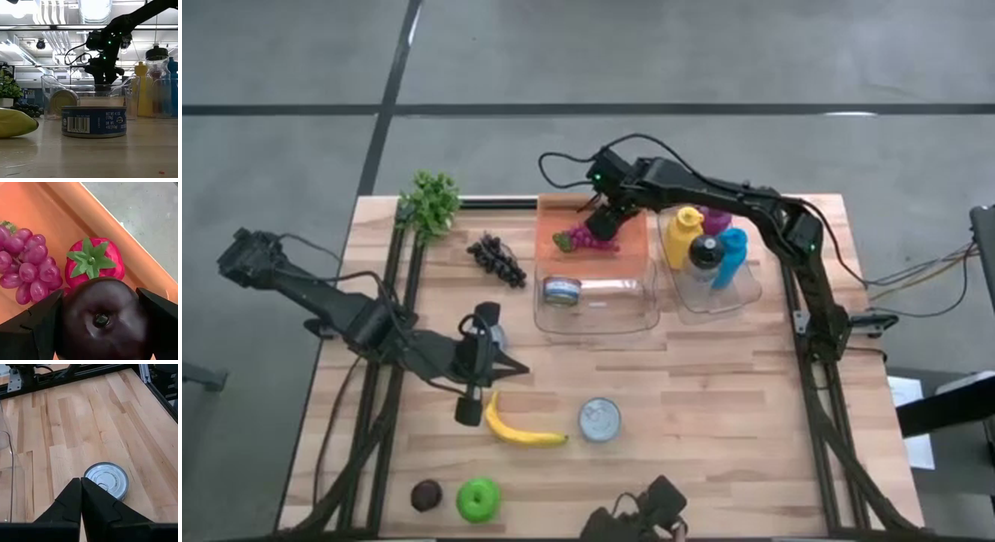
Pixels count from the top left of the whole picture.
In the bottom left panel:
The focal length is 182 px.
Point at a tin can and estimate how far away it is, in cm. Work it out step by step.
Location: (108, 479)
Edge pixels: (92, 465), (128, 489)
Apparent size = sqrt((128 - 92)^2 + (489 - 465)^2) = 43 px
True size ≈ 8.1 cm
Distance from the camera = focal length * true size / apparent size = 182 * 8.1 / 43 = 34.3 cm
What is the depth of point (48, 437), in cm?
48.6
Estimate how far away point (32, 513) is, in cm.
36.1
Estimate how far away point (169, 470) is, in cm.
36.2
